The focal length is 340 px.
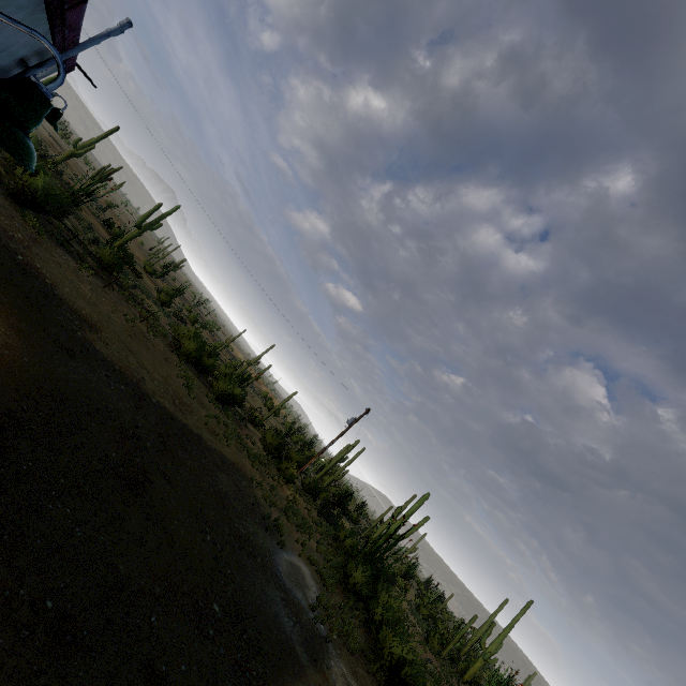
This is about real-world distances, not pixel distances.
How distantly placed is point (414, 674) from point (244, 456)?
12407 mm

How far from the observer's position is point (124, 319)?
1700cm

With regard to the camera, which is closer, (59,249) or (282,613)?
(282,613)

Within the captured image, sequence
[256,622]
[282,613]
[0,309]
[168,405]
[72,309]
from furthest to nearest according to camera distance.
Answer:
[168,405], [72,309], [282,613], [256,622], [0,309]

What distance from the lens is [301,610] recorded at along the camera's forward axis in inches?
448

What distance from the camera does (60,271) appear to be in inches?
527

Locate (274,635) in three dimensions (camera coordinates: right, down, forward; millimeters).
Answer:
(-1727, 7411, 8703)

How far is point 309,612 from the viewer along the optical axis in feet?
39.1

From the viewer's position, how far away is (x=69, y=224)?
25.2 meters

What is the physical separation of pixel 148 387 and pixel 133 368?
3.02 ft

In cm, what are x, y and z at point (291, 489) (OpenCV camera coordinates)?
(-357, 1004, 2353)

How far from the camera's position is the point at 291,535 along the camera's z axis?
1691 cm

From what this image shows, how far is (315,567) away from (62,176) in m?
66.6

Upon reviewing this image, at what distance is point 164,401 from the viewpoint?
45.3 feet

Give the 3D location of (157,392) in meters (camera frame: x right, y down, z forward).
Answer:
(-7.44, 1.99, 13.72)

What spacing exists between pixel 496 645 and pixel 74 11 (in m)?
44.5

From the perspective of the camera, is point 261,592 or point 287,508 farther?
point 287,508

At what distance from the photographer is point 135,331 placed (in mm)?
17375

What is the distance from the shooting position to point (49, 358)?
26.3ft

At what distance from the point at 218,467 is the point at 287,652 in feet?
23.0

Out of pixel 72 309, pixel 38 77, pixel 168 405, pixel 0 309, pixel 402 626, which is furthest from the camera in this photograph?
pixel 402 626

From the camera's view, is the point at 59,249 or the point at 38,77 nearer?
the point at 38,77

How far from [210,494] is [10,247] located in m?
9.65
